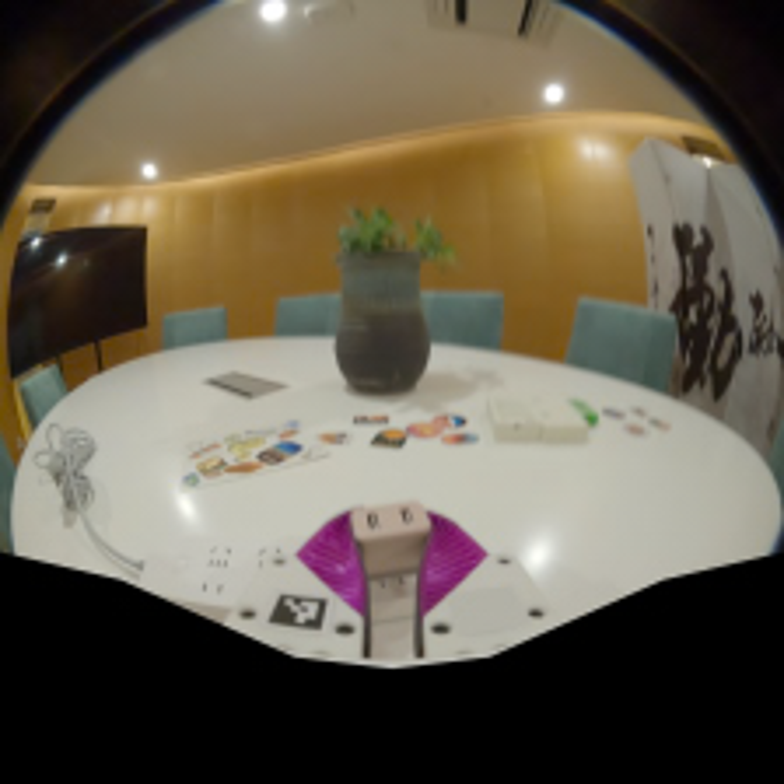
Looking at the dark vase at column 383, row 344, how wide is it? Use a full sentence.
The dark vase at column 383, row 344 measures 16.4 centimetres across.
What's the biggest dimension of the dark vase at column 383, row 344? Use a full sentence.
The true length of the dark vase at column 383, row 344, not its pixel size, is 26.0 centimetres.
